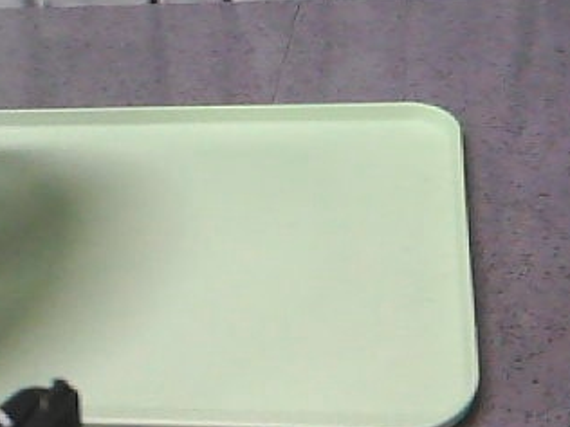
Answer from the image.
Of the pair the spot at pixel (x=370, y=8) and the spot at pixel (x=505, y=249), the one farther out is the spot at pixel (x=370, y=8).
Relative to the camera, the spot at pixel (x=302, y=384) sits at a depth of 0.403 m.
The distance from the camera to the spot at pixel (x=284, y=145) minus the distance to the spot at pixel (x=450, y=319) comes out to 0.133 m.
As far as I can tell, the spot at pixel (x=365, y=38) is 0.684 m from the camera.
